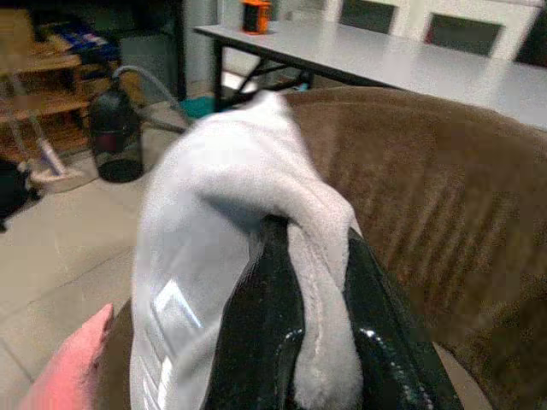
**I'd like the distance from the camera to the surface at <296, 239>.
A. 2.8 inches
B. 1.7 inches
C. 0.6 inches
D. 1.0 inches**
A

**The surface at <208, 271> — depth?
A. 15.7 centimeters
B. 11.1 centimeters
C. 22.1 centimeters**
B

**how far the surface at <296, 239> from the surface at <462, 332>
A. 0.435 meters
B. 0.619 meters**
B

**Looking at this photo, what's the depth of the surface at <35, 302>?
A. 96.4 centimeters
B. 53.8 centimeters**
A

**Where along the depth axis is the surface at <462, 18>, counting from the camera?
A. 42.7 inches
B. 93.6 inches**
A

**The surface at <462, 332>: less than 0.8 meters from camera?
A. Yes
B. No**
A

